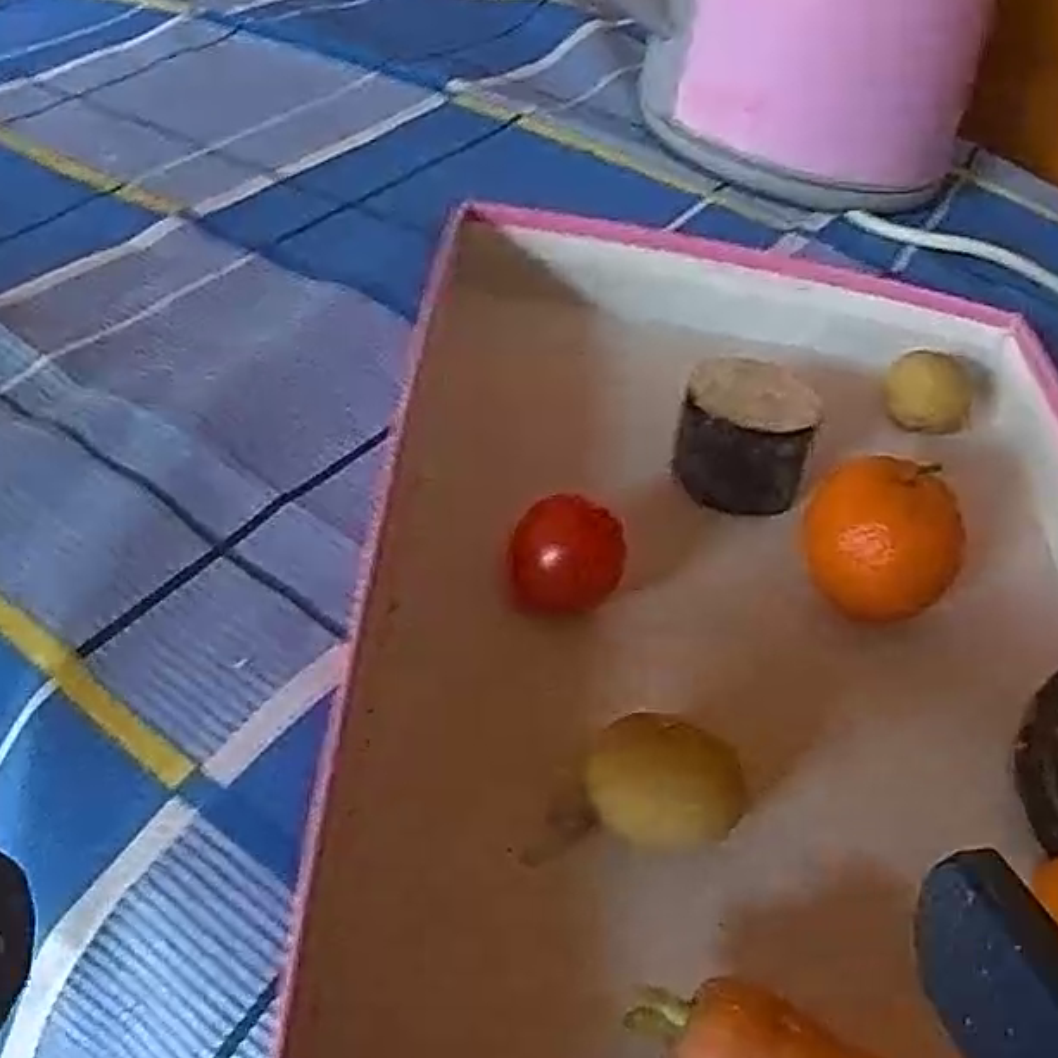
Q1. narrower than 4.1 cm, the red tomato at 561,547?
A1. yes

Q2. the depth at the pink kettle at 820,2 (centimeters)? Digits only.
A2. 34.7

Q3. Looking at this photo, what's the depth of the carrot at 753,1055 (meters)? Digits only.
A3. 0.142

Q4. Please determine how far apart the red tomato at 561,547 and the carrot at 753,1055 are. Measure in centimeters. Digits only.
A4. 10.8

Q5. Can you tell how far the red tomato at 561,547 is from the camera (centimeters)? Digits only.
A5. 21.6

